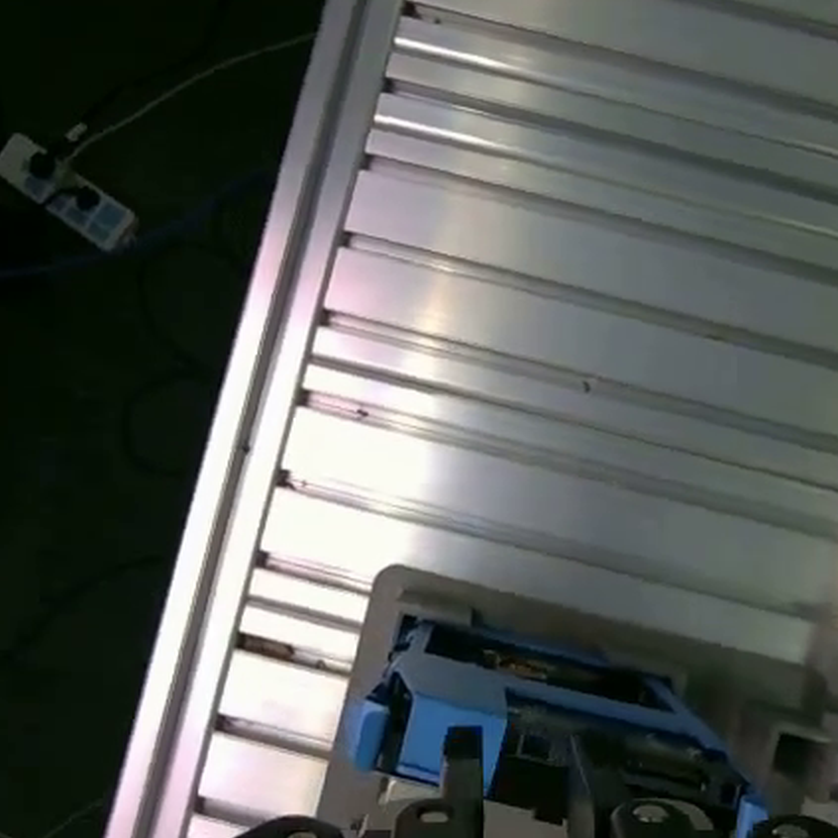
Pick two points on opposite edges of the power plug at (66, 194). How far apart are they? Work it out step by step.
True size: about 24.4 cm
Opposite edges: (2, 148), (127, 239)
Size in pixels = sqrt((127 - 2)^2 + (239 - 148)^2) = 155 px
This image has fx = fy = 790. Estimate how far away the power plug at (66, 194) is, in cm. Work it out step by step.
Distance from the camera = focal length * true size / size in pixels = 790 * 24.4 / 155 = 124.4 cm
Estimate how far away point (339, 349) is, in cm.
37.8
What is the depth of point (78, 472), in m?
1.200
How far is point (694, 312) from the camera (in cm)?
37.7
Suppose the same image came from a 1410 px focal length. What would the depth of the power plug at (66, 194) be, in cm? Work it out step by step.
Distance from the camera = focal length * true size / size in pixels = 1410 * 24.4 / 155 = 222.0 cm
